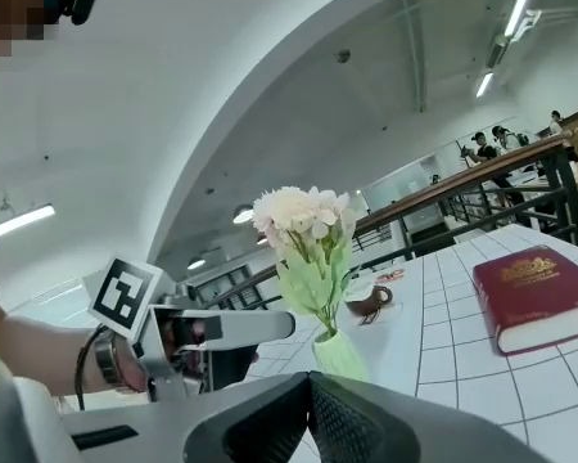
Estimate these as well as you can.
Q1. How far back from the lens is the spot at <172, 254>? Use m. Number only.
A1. 4.8

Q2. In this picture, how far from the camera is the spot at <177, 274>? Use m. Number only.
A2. 4.7

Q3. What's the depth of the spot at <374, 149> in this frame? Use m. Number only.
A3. 4.9

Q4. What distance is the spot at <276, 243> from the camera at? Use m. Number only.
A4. 0.2

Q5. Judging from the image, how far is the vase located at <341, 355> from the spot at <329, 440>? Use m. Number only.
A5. 0.1

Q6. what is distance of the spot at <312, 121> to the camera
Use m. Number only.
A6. 3.5

